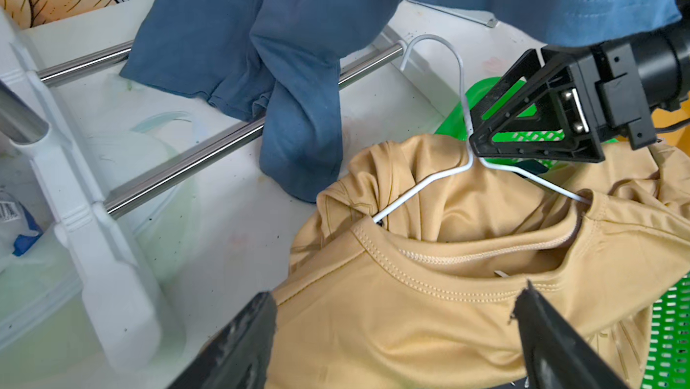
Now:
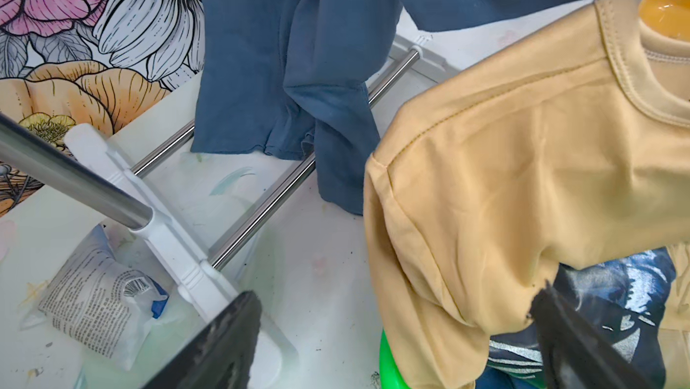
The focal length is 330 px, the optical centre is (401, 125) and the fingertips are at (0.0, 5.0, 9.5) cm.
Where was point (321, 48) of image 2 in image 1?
[308, 2]
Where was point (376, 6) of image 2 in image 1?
out of view
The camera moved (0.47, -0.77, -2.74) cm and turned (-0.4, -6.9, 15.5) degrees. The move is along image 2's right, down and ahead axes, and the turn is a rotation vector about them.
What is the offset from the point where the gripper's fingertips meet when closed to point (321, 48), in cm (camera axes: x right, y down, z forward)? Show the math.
Same point in image 1: (308, 2)
Lens distortion: small, but non-square pixels can throw off triangulation
Estimated depth ~ 31.2 cm
Right of the camera ~ -7.5 cm
Down from the camera ~ -6.7 cm
From the fingertips = (right, down, depth) - fingertips = (-7.5, -6.7, 31.2) - (0.0, 5.0, 9.5) = (-7.5, -11.7, 21.7) cm
Between the fingers? no
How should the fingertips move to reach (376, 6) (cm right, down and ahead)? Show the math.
Same point in image 1: out of view, so can't triangulate
Estimated depth ~ 26.9 cm
Right of the camera ~ -2.0 cm
Down from the camera ~ -9.0 cm
From the fingertips = (right, down, depth) - fingertips = (-2.0, -9.0, 26.9) - (0.0, 5.0, 9.5) = (-2.0, -14.0, 17.4) cm
Between the fingers? no
